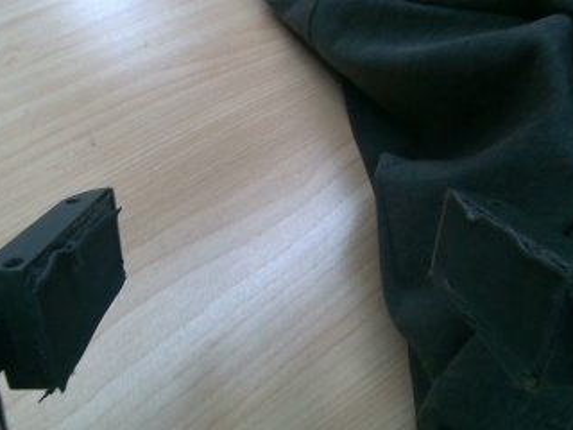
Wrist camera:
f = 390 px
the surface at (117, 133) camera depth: 205 millimetres.
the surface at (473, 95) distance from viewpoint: 166 millimetres.
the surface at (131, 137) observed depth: 204 millimetres.
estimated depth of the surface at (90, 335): 82 millimetres.
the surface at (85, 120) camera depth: 207 millimetres.
